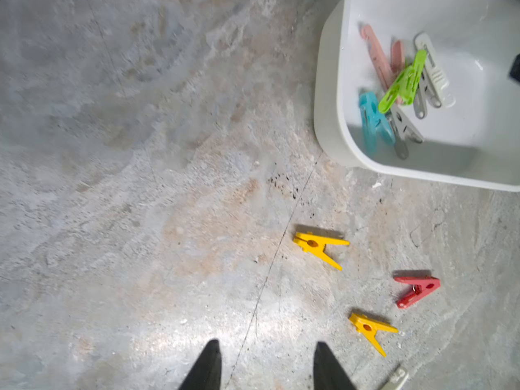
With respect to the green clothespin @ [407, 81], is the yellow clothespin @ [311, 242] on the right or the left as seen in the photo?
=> left
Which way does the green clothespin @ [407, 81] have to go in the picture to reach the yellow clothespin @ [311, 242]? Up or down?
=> down
